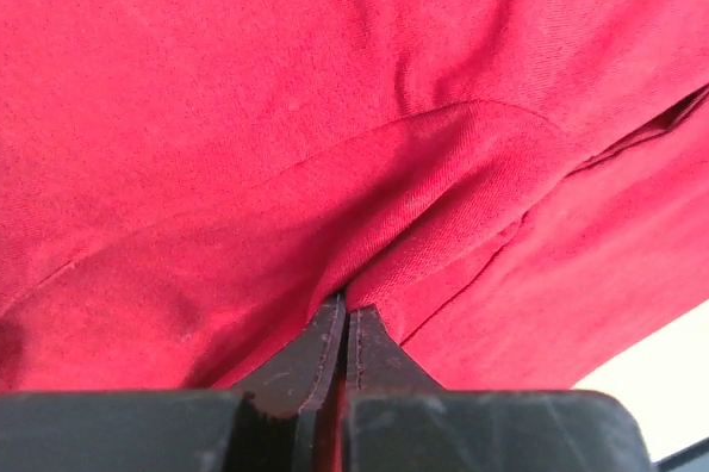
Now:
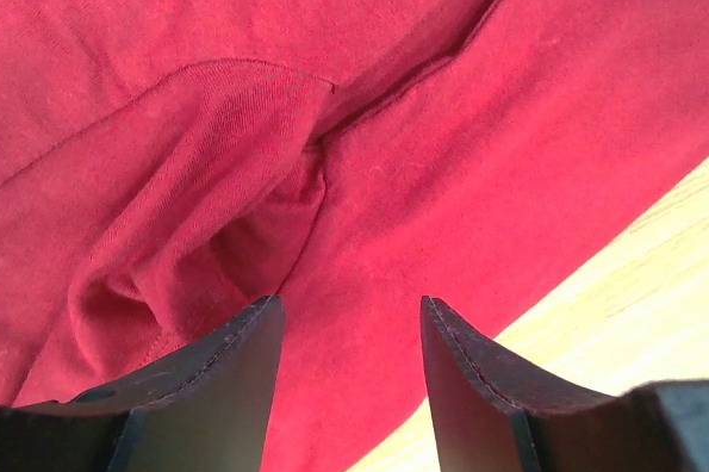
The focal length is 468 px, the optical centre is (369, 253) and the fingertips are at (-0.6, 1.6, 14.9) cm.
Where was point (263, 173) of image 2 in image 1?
[510, 210]
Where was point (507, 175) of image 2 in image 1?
[650, 236]
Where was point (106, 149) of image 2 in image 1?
[372, 158]
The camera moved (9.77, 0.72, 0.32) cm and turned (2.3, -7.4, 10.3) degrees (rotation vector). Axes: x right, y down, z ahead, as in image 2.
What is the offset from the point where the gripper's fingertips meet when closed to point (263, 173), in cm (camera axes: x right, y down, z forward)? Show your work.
Match in image 1: (510, 210)
Lens distortion: small
Corrected for the turn = (510, 210) rotated by (-2.3, 7.4, -10.3) degrees = (569, 196)
Parallax in x = 569 - 263 = 306 px
Pixels from centre = 569 - 369 = 200 px
Depth = (focal length * move right - pixels from centre * move ahead) / parallax = (468 * 9.77 - 200 * 0.32) / 306 = (4572.36 - 64) / 306 = 4508.36 / 306 = 14.7 cm
Right of the camera = (x - centre x) * depth / focal length = (263 - 369) * 14.7 / 468 = -3.3 cm
Down from the camera = (y - centre y) * depth / focal length = (173 - 253) * 14.7 / 468 = -2.5 cm
Offset = (right, down, depth) - fingertips = (-3.3, -2.5, 14.7) - (-0.6, 1.6, 14.9) = (-2.7, -4.1, -0.2) cm
Between the fingers? no
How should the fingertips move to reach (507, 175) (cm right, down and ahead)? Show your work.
Match in image 1: (650, 236)
Lens distortion: small
Corrected for the turn = (650, 236) rotated by (-2.3, 7.4, -10.3) degrees = (731, 194)
Parallax in x = 731 - 507 = 224 px
Pixels from centre = 731 - 369 = 362 px
Depth = (focal length * move right - pixels from centre * move ahead) / parallax = (468 * 9.77 - 362 * 0.32) / 224 = (4572.36 - 115.84) / 224 = 4456.52 / 224 = 19.9 cm
Right of the camera = (x - centre x) * depth / focal length = (507 - 369) * 19.9 / 468 = 5.9 cm
Down from the camera = (y - centre y) * depth / focal length = (175 - 253) * 19.9 / 468 = -3.3 cm
Offset = (right, down, depth) - fingertips = (5.9, -3.3, 19.9) - (-0.6, 1.6, 14.9) = (6.5, -4.9, 5.0) cm
Between the fingers? no
